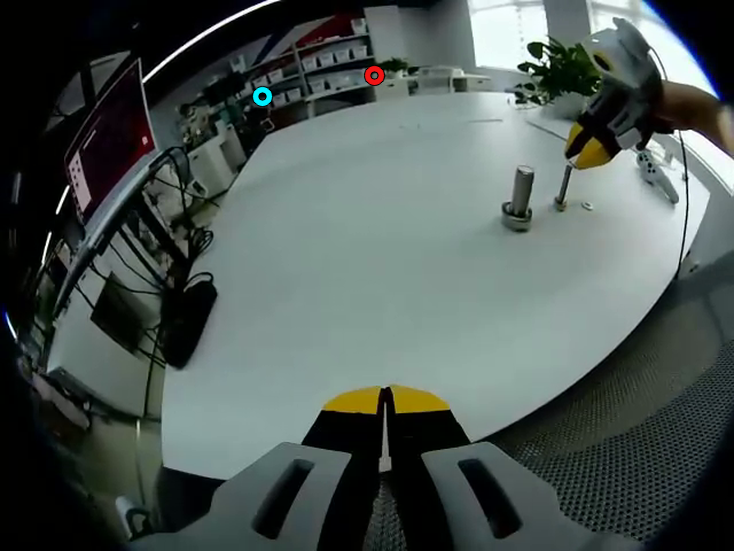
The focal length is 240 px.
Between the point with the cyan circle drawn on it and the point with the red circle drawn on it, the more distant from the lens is the point with the cyan circle drawn on it.
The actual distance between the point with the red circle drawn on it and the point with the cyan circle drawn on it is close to 104.7 inches.
